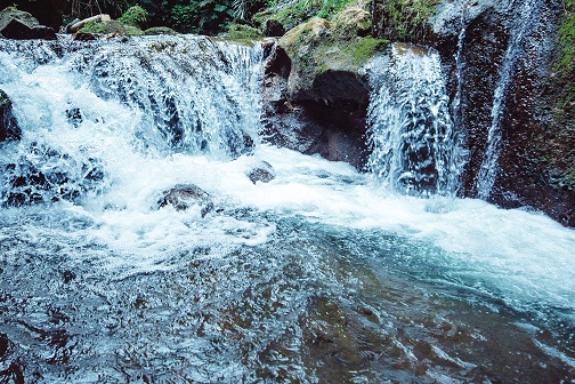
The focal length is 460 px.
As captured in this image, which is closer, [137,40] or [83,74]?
[83,74]

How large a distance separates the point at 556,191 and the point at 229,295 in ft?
9.15

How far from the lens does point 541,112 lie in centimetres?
393

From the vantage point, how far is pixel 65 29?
7.09 meters

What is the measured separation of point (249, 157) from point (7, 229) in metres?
2.99

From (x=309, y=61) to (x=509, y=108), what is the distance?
240 centimetres

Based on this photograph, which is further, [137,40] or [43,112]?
[137,40]

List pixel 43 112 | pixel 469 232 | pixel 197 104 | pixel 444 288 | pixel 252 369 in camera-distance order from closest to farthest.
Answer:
pixel 252 369 < pixel 444 288 < pixel 469 232 < pixel 43 112 < pixel 197 104

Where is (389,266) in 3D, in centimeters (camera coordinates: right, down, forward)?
(67, 49, 322)

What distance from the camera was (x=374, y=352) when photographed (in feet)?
7.35

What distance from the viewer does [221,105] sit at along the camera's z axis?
5974mm

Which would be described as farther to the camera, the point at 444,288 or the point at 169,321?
the point at 444,288

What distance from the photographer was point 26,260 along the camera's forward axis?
9.94 ft

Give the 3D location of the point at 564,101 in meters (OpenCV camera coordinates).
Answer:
(2.17, -0.74, 3.79)

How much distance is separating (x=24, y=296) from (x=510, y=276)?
9.79ft

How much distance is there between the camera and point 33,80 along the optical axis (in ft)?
15.8

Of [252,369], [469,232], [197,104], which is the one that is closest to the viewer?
[252,369]

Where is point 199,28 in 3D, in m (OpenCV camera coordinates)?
(-2.35, -4.31, 11.44)

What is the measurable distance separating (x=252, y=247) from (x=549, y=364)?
6.13 feet

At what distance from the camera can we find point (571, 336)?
2464 millimetres

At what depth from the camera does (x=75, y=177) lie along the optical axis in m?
4.54

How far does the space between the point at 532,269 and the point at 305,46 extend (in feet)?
12.3

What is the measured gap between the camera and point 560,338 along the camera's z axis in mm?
2448
